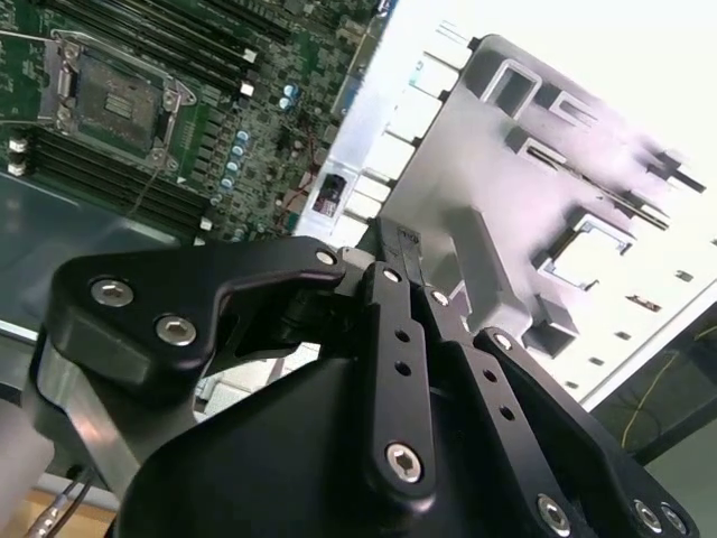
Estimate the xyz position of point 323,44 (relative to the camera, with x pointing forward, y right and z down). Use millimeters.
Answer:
(300, -23, -151)

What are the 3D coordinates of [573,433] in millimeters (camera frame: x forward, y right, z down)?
(96, 47, 36)

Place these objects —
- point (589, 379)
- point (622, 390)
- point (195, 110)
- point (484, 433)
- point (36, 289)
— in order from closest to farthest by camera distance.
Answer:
point (484, 433) < point (36, 289) < point (195, 110) < point (589, 379) < point (622, 390)

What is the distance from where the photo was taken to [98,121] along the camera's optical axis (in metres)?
0.330

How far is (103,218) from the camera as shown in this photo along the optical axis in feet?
1.195

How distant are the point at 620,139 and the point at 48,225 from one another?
0.440 meters

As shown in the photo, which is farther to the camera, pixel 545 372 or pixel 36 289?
pixel 36 289

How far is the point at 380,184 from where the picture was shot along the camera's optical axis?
372 mm

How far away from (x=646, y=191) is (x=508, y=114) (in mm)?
136

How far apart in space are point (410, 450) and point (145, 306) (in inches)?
1.94

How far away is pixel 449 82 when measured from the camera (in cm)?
32.7

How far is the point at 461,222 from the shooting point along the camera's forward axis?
375 mm

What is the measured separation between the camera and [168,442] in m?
0.061

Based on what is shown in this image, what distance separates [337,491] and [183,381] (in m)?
0.029

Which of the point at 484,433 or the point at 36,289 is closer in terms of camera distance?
the point at 484,433

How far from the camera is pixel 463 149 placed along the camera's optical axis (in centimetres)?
34.8

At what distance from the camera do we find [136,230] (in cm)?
37.1

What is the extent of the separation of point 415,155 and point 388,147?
0.022 meters

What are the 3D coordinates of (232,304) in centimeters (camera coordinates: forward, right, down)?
(9.2, -2.6, 0.8)

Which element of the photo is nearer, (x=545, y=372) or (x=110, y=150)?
(x=545, y=372)

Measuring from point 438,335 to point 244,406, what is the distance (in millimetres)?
55

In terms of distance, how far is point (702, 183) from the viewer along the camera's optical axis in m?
0.328

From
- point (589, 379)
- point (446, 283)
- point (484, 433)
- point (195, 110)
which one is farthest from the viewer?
point (589, 379)
